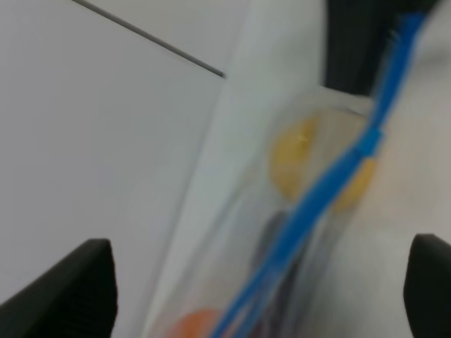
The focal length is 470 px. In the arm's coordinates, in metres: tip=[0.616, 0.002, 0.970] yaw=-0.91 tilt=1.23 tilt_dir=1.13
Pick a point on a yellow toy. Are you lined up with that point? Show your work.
Yellow toy: at (292, 153)
Spot straight below the gripper: right of the picture
Offset right in the picture ≈ -0.182 m
Offset up in the picture ≈ 0.214 m
Picture right, in the arm's axes = (cos(yaw), sin(yaw)) = (cos(-0.91), sin(-0.91)) = (0.614, -0.790)
Picture up, in the arm's axes = (-sin(yaw), cos(yaw)) = (0.790, 0.614)
Move = offset right · picture right + offset up · picture up = -0.182 · (0.614, -0.790) + 0.214 · (0.790, 0.614) = (0.057, 0.275) m
New position = tip + move = (0.616, 0.002) + (0.057, 0.275) = (0.673, 0.277) m
Length of the move = √(0.057² + 0.275²) = 0.281 m
Lined up (within 0.02 m)? 0.281 ≥ 0.02, so no
